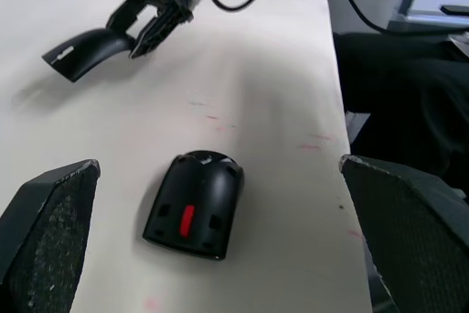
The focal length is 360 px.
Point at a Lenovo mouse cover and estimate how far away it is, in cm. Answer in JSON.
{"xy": [193, 209], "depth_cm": 24.4}
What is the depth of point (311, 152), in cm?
33.6
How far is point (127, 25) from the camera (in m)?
0.428
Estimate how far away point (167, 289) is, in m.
0.225
